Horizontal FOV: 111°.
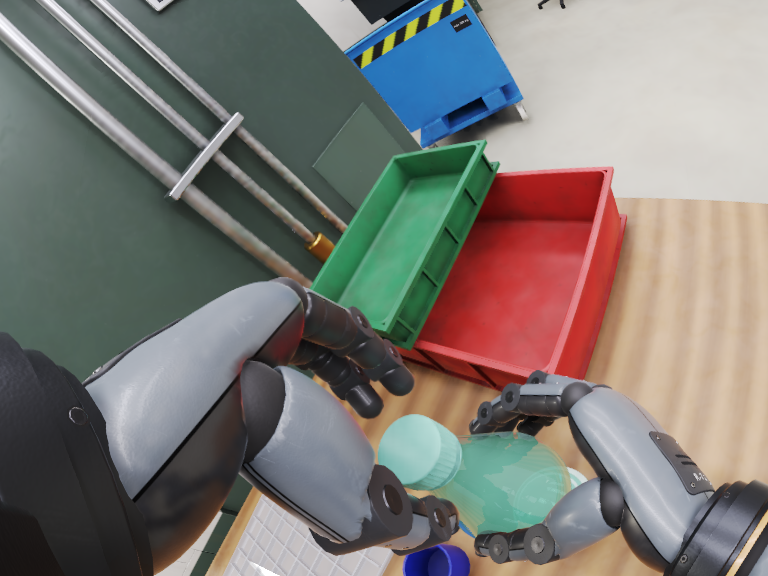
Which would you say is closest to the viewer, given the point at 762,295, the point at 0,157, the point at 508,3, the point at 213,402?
the point at 213,402

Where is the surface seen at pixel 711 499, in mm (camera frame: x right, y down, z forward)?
(130, 84, 103)

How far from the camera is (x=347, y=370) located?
19.3cm

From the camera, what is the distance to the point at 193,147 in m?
0.701

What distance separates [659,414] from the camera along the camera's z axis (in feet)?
1.144

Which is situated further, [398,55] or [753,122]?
[398,55]

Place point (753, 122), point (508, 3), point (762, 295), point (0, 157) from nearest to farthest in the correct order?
point (762, 295) → point (0, 157) → point (753, 122) → point (508, 3)

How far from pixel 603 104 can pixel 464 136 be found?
96.8 centimetres

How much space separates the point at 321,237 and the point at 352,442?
762 millimetres

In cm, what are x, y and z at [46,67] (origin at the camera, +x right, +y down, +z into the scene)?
(-56.3, -36.8, 41.3)

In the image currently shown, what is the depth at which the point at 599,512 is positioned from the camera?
0.436 ft

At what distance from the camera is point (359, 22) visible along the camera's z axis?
3.003 metres

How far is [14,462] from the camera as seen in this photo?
28 millimetres

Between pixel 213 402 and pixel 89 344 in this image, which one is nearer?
pixel 213 402

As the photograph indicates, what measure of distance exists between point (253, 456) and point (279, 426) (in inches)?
0.41

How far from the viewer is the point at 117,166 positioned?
1.981 ft

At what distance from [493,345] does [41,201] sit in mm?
810

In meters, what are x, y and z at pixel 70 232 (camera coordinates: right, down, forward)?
(-0.574, -0.102, 0.559)

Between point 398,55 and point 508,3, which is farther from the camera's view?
point 508,3

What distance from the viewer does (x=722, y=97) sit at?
1.302 meters

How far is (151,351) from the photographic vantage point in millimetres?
70

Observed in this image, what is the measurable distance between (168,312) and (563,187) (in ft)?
2.428

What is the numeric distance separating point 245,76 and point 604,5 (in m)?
3.427
